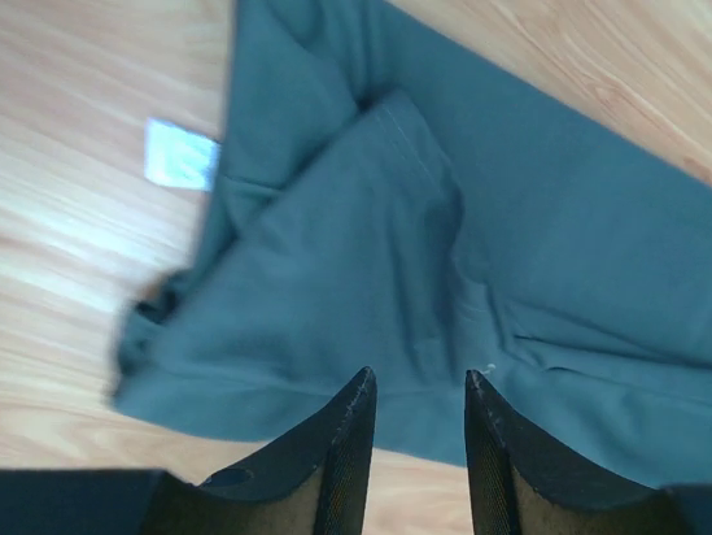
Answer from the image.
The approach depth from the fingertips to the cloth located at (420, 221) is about 5 inches.
